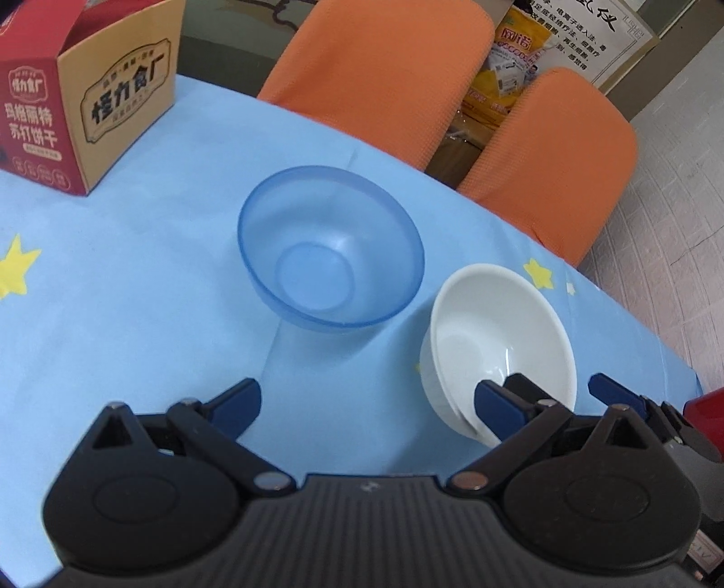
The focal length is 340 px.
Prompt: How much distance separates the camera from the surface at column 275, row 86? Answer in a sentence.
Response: I'd estimate 0.569 m.

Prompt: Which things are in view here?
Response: There is a blue bowl, a white cup-like container, a red and tan box, a blue tablecloth with stars, orange chairs and a black gripper.

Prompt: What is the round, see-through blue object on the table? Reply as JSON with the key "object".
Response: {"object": "bowl"}

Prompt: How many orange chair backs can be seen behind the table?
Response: Two chair backs

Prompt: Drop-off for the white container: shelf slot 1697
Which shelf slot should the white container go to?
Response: Shelf slot 1697

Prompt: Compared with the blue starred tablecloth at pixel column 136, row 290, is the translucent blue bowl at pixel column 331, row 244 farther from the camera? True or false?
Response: True.

